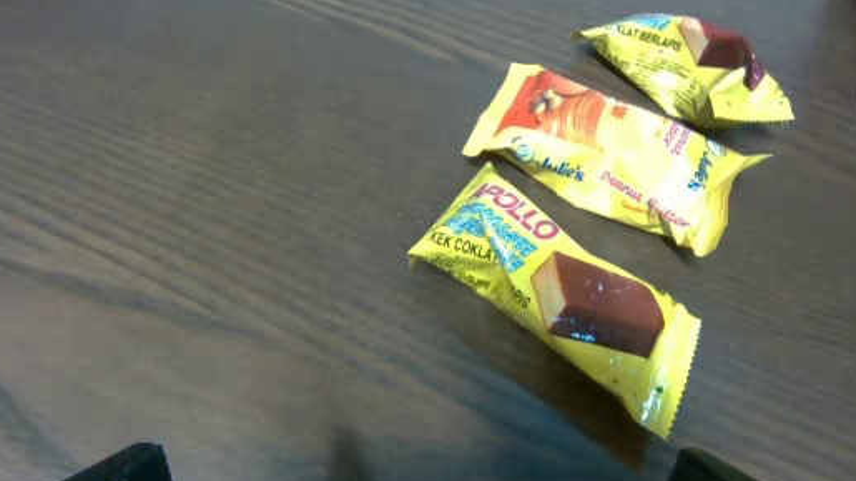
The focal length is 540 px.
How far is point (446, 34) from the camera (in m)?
0.296
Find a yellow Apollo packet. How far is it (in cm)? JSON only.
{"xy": [607, 322], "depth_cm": 18.6}
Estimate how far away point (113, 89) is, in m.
0.257
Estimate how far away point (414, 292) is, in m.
0.213
